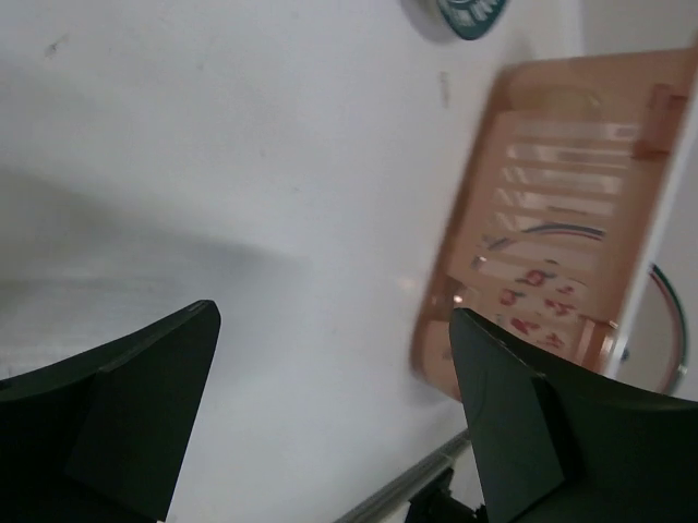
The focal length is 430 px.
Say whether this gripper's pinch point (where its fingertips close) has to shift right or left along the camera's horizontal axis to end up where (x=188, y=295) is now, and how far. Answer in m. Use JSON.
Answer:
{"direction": "left", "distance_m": 0.063}

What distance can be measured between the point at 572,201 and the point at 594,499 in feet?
1.090

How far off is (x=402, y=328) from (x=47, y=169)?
12.30 inches

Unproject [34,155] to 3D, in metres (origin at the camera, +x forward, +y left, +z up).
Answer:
(0.124, 0.092, 0.032)

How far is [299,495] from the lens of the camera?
1.037ft

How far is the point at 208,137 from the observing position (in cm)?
17.2

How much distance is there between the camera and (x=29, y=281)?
0.132m

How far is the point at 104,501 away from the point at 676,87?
40.6 cm

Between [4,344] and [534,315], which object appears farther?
[534,315]

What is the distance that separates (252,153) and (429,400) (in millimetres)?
420

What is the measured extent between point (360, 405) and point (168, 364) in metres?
0.272

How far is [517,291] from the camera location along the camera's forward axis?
36.2cm

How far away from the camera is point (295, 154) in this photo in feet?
0.707

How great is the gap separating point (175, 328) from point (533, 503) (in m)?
0.095

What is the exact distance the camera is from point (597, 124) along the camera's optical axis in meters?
0.344

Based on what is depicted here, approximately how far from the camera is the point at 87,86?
0.429 ft

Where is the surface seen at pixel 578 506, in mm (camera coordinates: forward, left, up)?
(70, -38, -40)

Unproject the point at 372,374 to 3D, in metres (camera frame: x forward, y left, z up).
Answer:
(0.365, -0.020, -0.093)

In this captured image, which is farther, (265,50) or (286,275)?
(286,275)

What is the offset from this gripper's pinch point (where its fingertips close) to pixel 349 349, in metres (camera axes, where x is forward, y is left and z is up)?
(0.170, -0.006, -0.046)

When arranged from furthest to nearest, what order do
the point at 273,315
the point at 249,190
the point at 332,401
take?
1. the point at 332,401
2. the point at 273,315
3. the point at 249,190

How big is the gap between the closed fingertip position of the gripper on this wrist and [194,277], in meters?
0.071

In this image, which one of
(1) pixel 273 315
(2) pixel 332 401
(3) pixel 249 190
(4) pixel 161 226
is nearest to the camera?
(4) pixel 161 226

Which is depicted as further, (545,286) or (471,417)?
(545,286)

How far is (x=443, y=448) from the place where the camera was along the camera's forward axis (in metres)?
0.677

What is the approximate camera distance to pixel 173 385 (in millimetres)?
116

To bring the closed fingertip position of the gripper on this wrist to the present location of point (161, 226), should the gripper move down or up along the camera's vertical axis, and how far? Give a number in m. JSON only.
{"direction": "up", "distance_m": 0.032}
